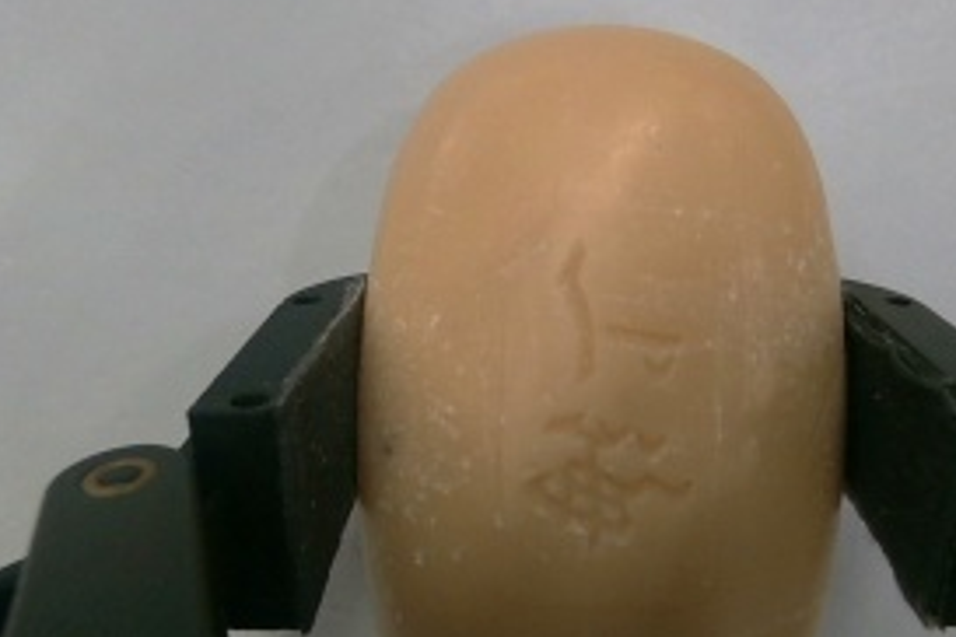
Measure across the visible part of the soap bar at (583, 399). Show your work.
Real size ≈ 5.3 cm
Opposite edges: (362, 399), (842, 399)
Apparent size = 842 − 362 = 480 px
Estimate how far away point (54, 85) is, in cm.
11.6
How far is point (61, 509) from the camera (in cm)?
6.6
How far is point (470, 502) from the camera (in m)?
0.08
